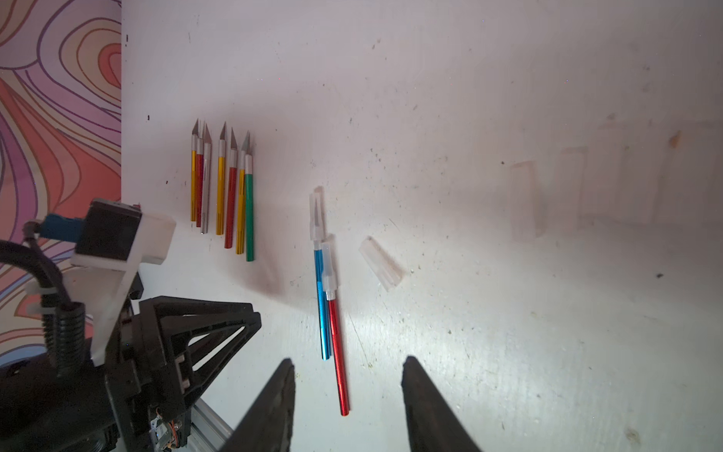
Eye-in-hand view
In this picture, how far from the camera is the spot at (327,430), in cm? Just the number. Answer: 24.6
If you measured from the camera, would the spot at (124,383) or the spot at (191,241) be closer? Answer: spot at (124,383)
What depth would a depth sensor at the camera report for the spot at (270,278), in cm? Just the number. Answer: 28.6
